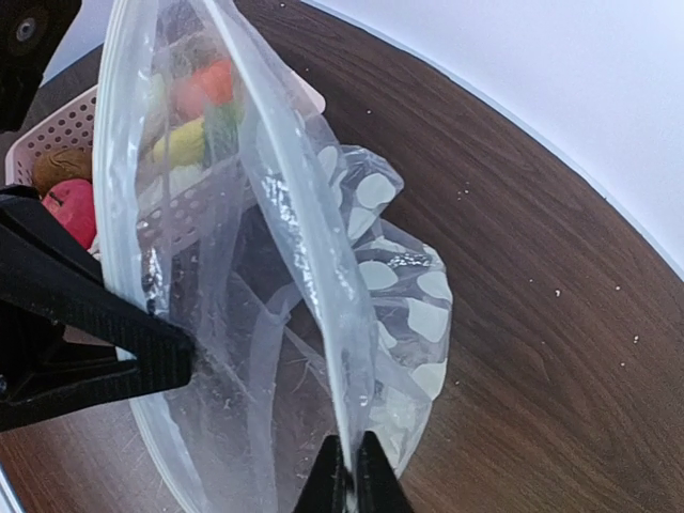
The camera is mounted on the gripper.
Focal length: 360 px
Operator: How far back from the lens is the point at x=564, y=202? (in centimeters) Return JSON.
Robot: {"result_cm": 35.2}
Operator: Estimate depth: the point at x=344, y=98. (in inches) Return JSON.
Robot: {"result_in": 15.8}
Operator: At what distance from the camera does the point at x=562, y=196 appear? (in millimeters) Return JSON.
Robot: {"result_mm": 356}
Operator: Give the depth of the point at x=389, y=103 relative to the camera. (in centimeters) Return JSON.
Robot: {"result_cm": 40.1}
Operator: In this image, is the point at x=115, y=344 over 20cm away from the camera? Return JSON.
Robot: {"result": false}
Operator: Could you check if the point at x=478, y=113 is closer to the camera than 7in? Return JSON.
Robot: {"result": false}
